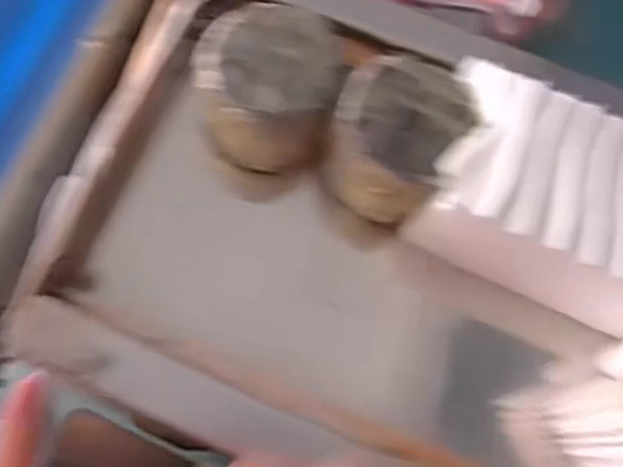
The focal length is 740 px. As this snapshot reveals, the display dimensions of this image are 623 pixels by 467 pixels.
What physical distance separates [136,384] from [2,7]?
34.0cm

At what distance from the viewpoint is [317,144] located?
0.486 meters

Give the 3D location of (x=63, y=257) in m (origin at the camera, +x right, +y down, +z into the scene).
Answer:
(-0.151, 0.014, 0.450)

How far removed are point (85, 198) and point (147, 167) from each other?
0.381ft

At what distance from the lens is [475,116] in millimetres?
449

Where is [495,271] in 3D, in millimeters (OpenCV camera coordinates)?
(111, 21, 470)

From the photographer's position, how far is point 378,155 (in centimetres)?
44.9

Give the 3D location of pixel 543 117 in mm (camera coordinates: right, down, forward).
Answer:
(134, -69, 438)

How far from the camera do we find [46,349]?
42.5 centimetres

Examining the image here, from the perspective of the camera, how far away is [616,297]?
1.414 ft

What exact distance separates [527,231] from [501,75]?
10.0cm

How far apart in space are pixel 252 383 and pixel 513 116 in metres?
0.221

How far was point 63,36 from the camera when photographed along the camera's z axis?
0.569 metres

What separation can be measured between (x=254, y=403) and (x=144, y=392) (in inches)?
2.57

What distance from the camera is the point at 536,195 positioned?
16.69 inches

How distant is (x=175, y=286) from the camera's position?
58.9cm

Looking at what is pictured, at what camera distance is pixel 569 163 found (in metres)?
0.431

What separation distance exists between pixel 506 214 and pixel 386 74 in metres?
0.115
